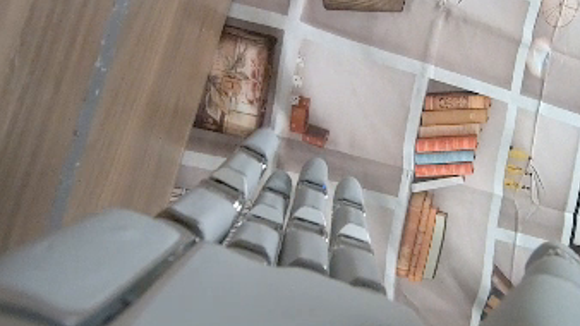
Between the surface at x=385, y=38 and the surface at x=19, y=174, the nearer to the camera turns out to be the surface at x=19, y=174.
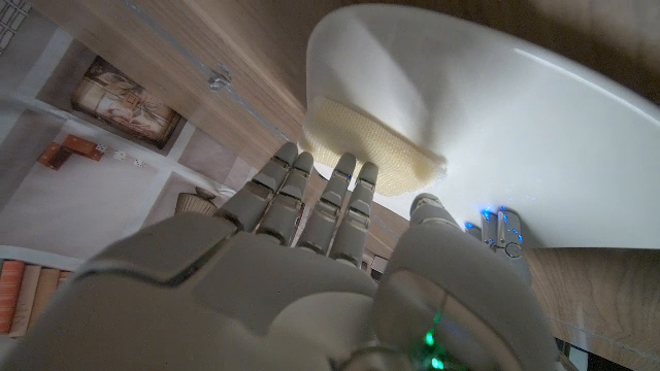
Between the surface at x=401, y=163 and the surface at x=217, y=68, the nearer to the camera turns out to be the surface at x=401, y=163.
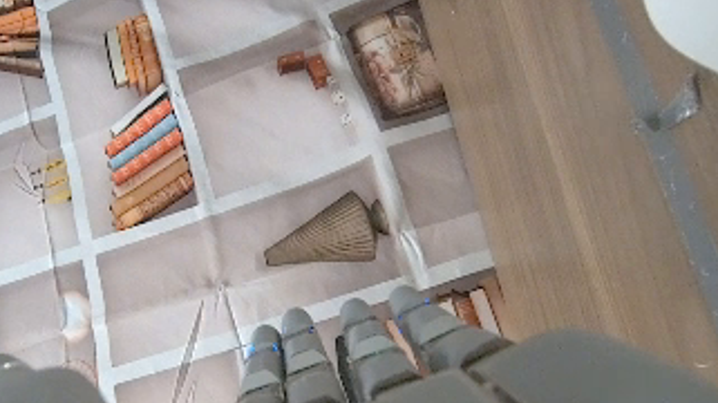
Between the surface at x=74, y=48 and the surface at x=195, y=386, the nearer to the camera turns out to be the surface at x=195, y=386.
